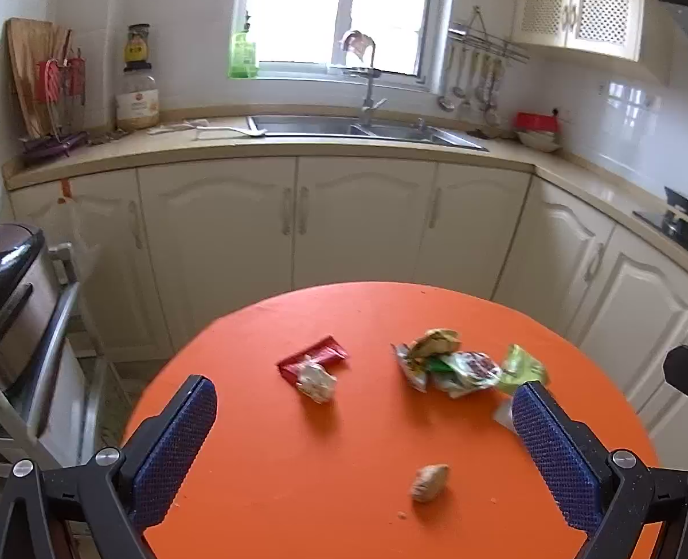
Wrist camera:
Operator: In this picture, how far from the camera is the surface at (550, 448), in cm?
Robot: 8.0 cm.
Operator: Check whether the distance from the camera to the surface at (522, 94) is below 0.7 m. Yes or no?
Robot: No.
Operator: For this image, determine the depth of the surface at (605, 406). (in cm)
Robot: 36.7 cm.
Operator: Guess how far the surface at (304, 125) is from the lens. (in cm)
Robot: 120.0 cm.
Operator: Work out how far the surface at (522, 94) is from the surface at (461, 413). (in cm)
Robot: 189.2 cm.
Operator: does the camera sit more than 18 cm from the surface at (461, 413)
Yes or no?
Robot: Yes.
